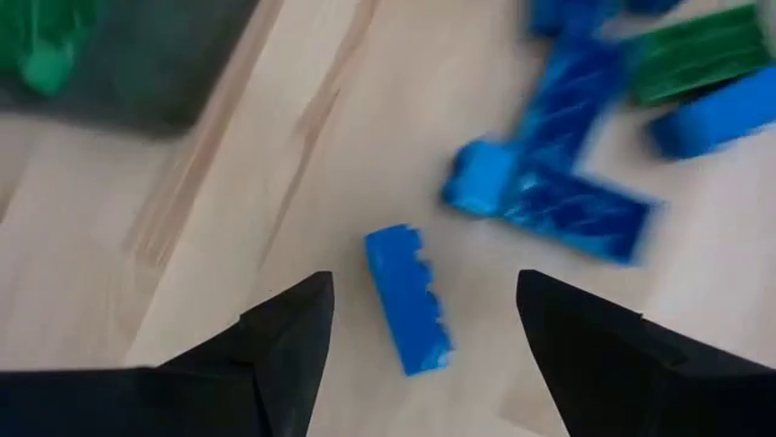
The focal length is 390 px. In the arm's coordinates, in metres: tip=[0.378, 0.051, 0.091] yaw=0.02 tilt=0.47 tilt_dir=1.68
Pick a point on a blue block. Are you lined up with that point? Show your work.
Blue block: at (400, 272)
Going straight down, the gripper lands at: (418, 277)
Offset right in the image ≈ -0.008 m
Offset up in the image ≈ 0.002 m
Image right, in the arm's axes = (cos(yaw), sin(yaw)) = (cos(0.02), sin(0.02)) = (1.000, 0.020)
Image up, in the arm's axes = (-sin(yaw), cos(yaw)) = (-0.020, 1.000)
Move = offset right × image right + offset up × image up = -0.008 × (1.000, 0.020) + 0.002 × (-0.020, 1.000) = (-0.008, 0.002) m
Target = tip + move = (0.378, 0.051) + (-0.008, 0.002) = (0.370, 0.053) m
Distance to move = √((-0.008)² + 0.002²) = 0.008 m
Lined up (within 0.02 m)? 0.008 < 0.02, so yes
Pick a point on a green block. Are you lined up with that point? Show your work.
Green block: at (707, 50)
Going straight down, the gripper lands at: (418, 277)
Offset right in the image ≈ 0.136 m
Offset up in the image ≈ 0.106 m
Image right, in the arm's axes = (cos(yaw), sin(yaw)) = (cos(0.02), sin(0.02)) = (1.000, 0.020)
Image up, in the arm's axes = (-sin(yaw), cos(yaw)) = (-0.020, 1.000)
Move = offset right × image right + offset up × image up = 0.136 × (1.000, 0.020) + 0.106 × (-0.020, 1.000) = (0.134, 0.109) m
Target = tip + move = (0.378, 0.051) + (0.134, 0.109) = (0.512, 0.160) m
Distance to move = √(0.134² + 0.109²) = 0.173 m
Lined up (within 0.02 m)? 0.173 ≥ 0.02, so no
